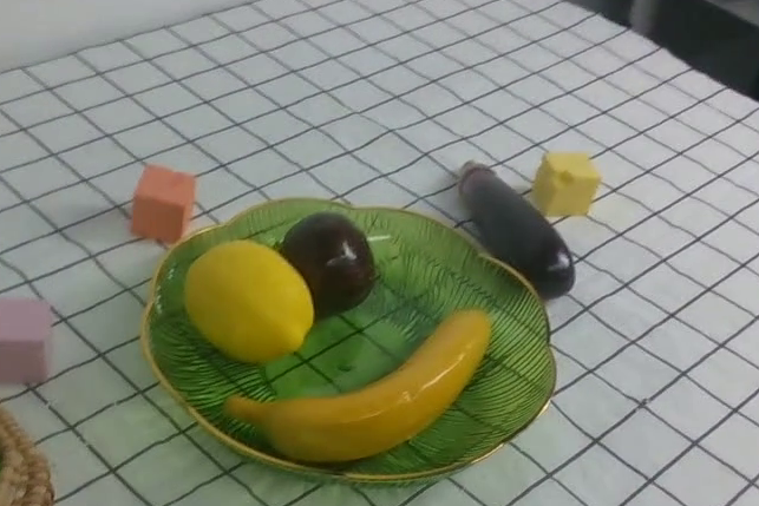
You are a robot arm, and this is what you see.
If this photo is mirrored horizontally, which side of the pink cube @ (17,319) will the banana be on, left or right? left
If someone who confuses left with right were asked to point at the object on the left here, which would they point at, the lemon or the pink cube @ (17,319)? the lemon
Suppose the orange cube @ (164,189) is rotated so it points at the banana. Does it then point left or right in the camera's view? right
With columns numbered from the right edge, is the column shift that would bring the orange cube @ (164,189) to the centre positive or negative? negative
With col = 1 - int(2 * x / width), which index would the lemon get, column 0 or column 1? column 1
